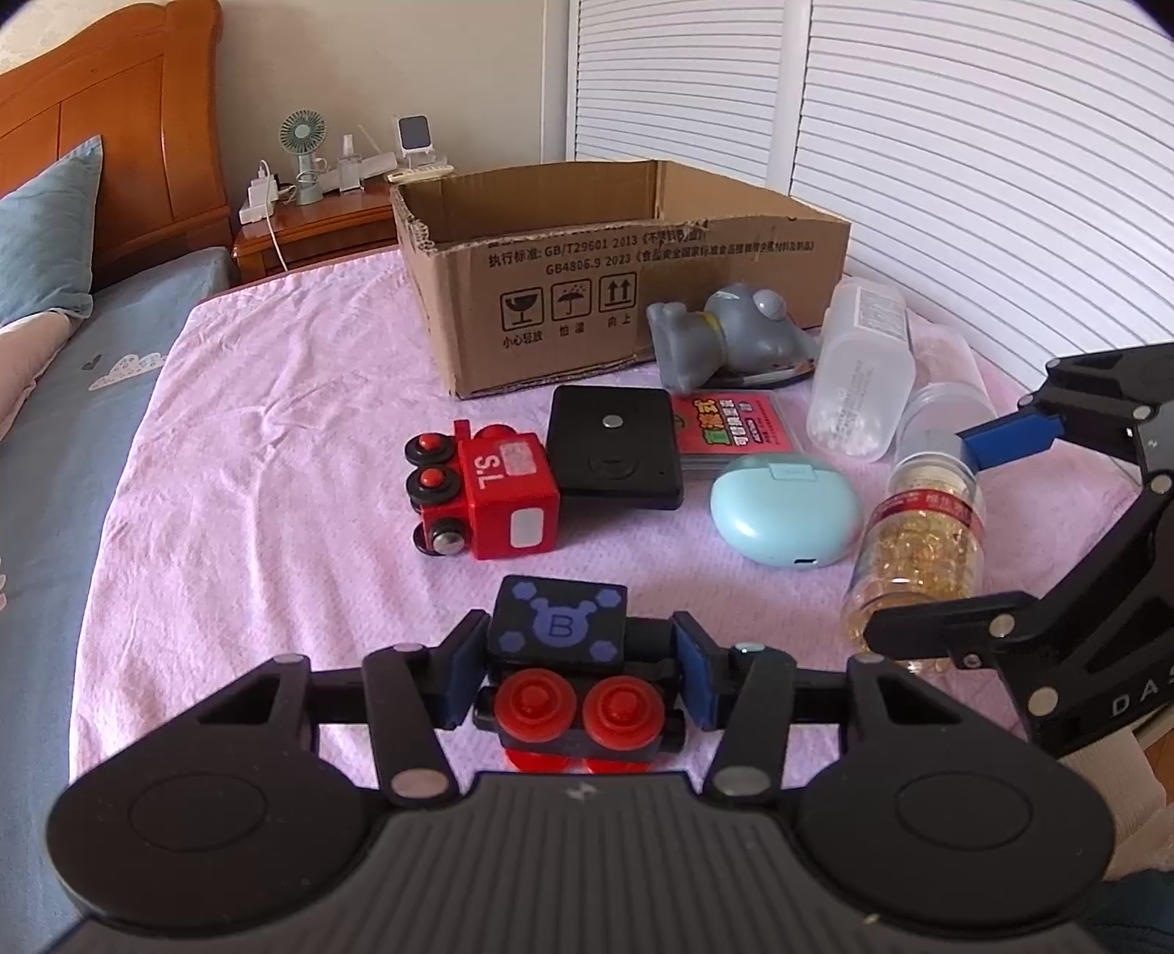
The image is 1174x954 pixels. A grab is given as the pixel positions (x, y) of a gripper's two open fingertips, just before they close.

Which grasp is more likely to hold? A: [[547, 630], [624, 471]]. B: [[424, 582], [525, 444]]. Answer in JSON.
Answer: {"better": "B", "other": "slips"}

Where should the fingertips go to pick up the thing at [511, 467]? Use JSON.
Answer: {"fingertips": [[387, 517], [574, 481]]}

